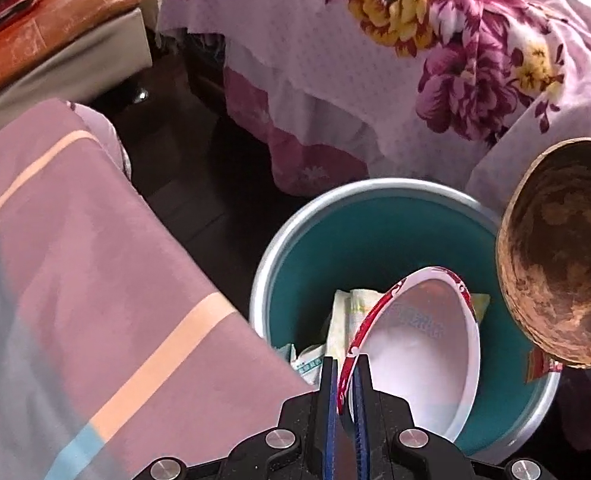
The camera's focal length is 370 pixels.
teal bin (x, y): (388, 224)
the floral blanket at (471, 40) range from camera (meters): 0.255
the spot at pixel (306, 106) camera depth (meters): 0.457
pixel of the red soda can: not in view
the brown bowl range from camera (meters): 0.143
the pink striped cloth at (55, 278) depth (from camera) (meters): 0.189
